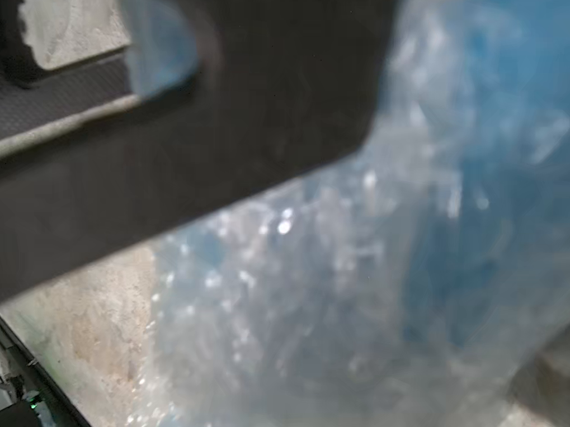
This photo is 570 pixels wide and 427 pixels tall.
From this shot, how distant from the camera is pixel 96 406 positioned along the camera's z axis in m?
0.286

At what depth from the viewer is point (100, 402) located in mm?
279

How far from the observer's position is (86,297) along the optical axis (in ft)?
0.857

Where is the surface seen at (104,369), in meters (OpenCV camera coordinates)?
(-0.135, 0.109, 0.264)

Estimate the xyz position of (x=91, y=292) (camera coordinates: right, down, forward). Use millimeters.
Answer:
(-138, 53, 255)

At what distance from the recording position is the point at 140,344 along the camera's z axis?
225mm

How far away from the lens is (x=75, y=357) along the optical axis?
0.296 meters

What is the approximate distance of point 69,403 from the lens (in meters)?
0.323

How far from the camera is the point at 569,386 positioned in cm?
9.8

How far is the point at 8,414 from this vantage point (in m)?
0.320

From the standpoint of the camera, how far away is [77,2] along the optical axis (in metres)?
0.204
